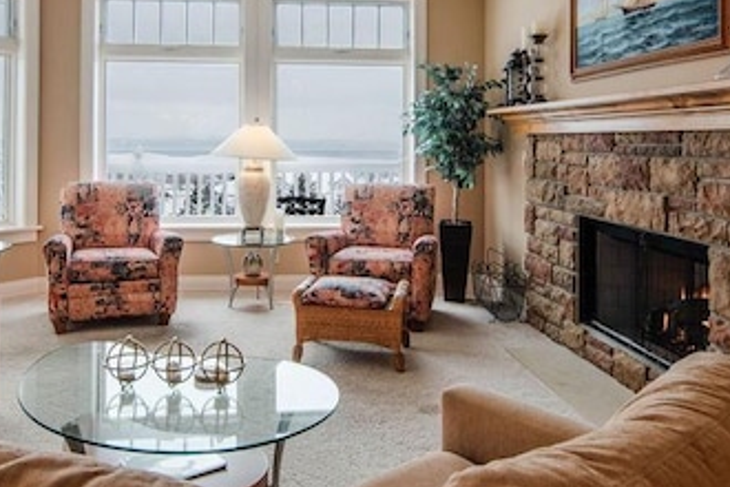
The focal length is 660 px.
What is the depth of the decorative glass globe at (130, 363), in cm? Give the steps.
Opposite edges: (111, 343), (143, 377)
True size ≈ 17.0 cm
Size in the image = √((143 − 111)² + (377 − 343)²) = 47 px
Depth = focal length × true size / size in the image = 660 × 17.0 / 47 = 238.7 cm
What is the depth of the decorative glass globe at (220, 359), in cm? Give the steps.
Opposite edges: (195, 363), (245, 363)
True size ≈ 17.8 cm
Size in the image = 245 − 195 = 50 px
Depth = focal length × true size / size in the image = 660 × 17.8 / 50 = 235.0 cm
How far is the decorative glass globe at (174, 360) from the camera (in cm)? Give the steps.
Opposite edges: (159, 345), (191, 378)
True size ≈ 16.2 cm
Size in the image = √((191 − 159)² + (378 − 345)²) = 46 px
Depth = focal length × true size / size in the image = 660 × 16.2 / 46 = 232.4 cm
